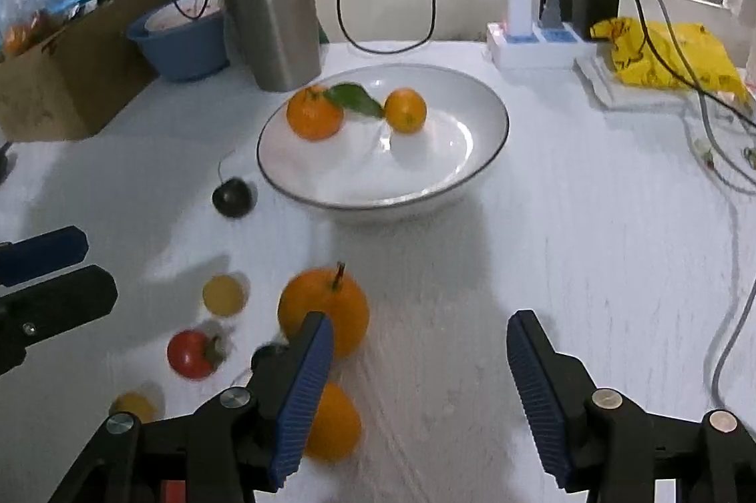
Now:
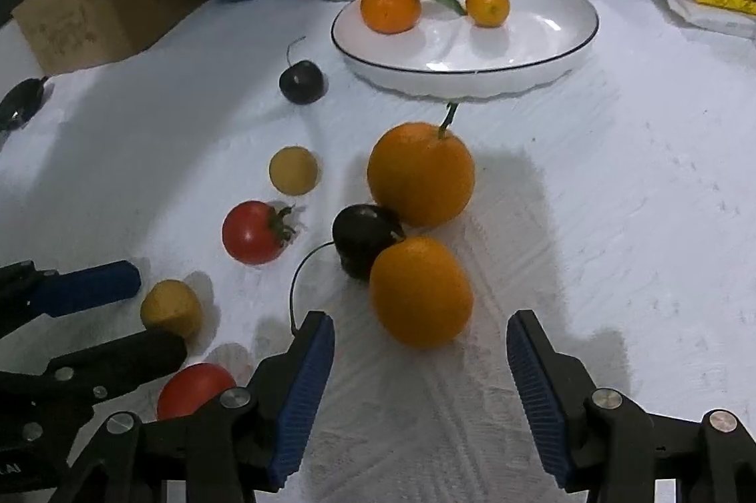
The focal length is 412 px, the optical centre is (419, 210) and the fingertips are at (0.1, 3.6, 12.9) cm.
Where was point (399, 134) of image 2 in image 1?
[300, 284]
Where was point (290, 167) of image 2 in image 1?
[218, 296]
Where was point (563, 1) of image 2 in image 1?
[478, 103]
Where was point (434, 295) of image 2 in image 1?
[331, 422]
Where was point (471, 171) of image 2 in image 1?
[364, 313]
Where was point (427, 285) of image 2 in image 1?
[326, 414]
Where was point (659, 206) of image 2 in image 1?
[557, 324]
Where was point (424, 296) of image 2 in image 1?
[324, 422]
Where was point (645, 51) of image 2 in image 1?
[565, 145]
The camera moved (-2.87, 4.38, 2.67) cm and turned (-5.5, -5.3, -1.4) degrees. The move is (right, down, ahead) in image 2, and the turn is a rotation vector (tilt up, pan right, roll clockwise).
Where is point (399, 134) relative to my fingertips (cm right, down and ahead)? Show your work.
In image 1: (300, 284)
Lens distortion: small
With the camera's turn undone = (300, 284) rotated by (5.5, 5.3, 1.4) degrees = (340, 240)
Parallax in y = 240 - 134 = 106 px
Pixels from centre = 240 - 210 = 30 px
Depth = (focal length · move down - pixels from centre · move ahead) / parallax = (412 · 4.38 - 30 · 2.67) / 106 = (1804.56 - 80.1) / 106 = 1724.46 / 106 = 16.3 cm
Right of the camera = (x - centre x) · depth / focal length = (399 - 419) · 16.3 / 412 = -0.8 cm
Down from the camera = (y - centre y) · depth / focal length = (134 - 210) · 16.3 / 412 = -3.0 cm
From the fingertips = (right, down, depth) - fingertips = (-0.8, -3.0, 16.3) - (0.1, 3.6, 12.9) = (-0.9, -6.6, 3.4) cm
Between the fingers? no
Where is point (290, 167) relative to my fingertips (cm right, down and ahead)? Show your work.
In image 1: (218, 296)
Lens distortion: too large to triangulate
Estimated depth ≈ 18.4 cm
Right of the camera ≈ -6.0 cm
Down from the camera ≈ -2.0 cm
From the fingertips = (right, down, depth) - fingertips = (-6.0, -2.0, 18.4) - (0.1, 3.6, 12.9) = (-6.1, -5.6, 5.5) cm
Between the fingers? no
